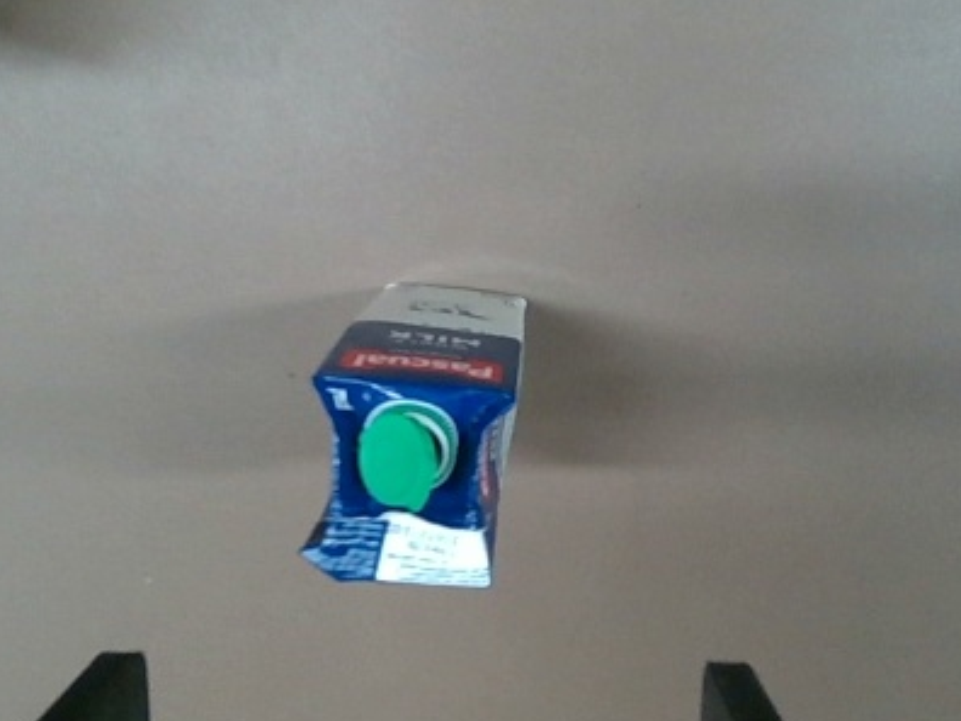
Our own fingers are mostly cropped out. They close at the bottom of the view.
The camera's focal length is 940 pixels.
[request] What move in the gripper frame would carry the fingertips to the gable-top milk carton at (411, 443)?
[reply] Left by 14 mm, then up by 21 mm, then forward by 147 mm
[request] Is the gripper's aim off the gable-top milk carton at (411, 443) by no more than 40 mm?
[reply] Yes
